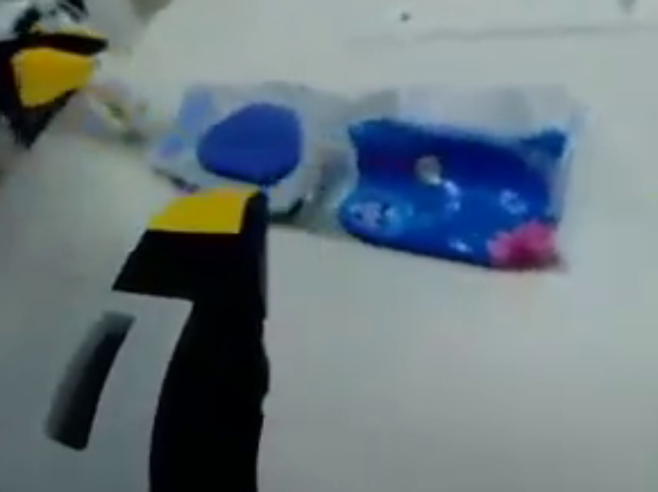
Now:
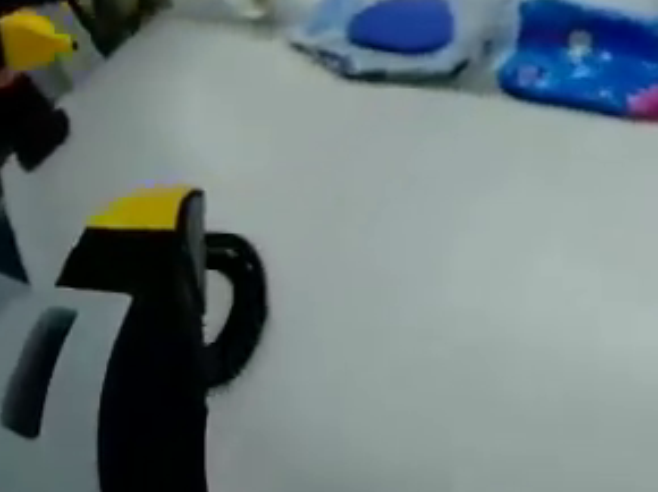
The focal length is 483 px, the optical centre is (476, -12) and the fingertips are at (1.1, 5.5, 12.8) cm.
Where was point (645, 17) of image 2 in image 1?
[503, 136]
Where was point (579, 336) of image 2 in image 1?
out of view
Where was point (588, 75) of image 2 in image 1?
[440, 214]
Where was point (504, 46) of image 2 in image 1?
[343, 178]
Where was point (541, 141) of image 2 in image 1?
[388, 300]
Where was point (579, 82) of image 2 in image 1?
[429, 224]
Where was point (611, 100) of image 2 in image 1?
[467, 248]
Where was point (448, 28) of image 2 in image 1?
[296, 147]
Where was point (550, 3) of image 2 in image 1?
[385, 127]
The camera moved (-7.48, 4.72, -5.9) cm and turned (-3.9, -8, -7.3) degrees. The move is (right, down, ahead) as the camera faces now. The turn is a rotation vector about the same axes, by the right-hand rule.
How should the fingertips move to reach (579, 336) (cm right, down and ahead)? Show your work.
Match in image 1: out of view, so can't triangulate
Depth ≈ 17.9 cm
Right of the camera ≈ 4.8 cm
Down from the camera ≈ 16.4 cm
From the fingertips = (right, down, depth) - fingertips = (4.8, 16.4, 17.9) - (1.1, 5.5, 12.8) = (3.7, 10.9, 5.1) cm
Between the fingers? no
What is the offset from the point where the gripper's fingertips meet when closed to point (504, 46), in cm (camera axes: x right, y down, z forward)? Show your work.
Match in image 1: (343, 178)
Lens distortion: too large to triangulate
Depth ≈ 34.2 cm
Right of the camera = (x - centre x) × depth / focal length = (504 - 476) × 34.2 / 483 = 2.0 cm
Down from the camera = (y - centre y) × depth / focal length = (46 - (-12)) × 34.2 / 483 = 4.1 cm
From the fingertips = (right, down, depth) - fingertips = (2.0, 4.1, 34.2) - (1.1, 5.5, 12.8) = (0.9, -1.4, 21.4) cm
Between the fingers? no
